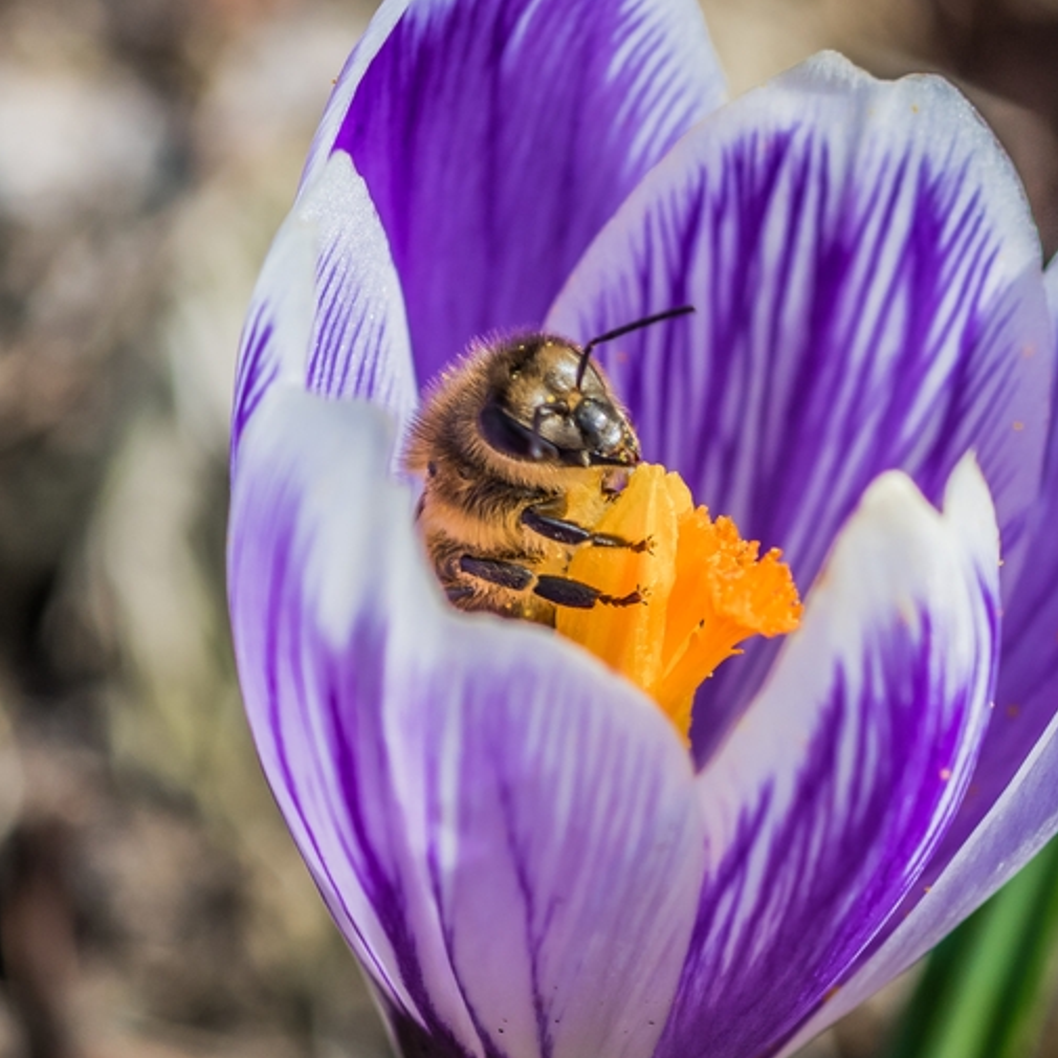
For this image, determine the depth of the bee @ (x=522, y=470). Answer in centimetres.
13 centimetres
What's the distance to the flower center @ (x=673, y=589) from the camera position? Answer in centimetres.
13 centimetres
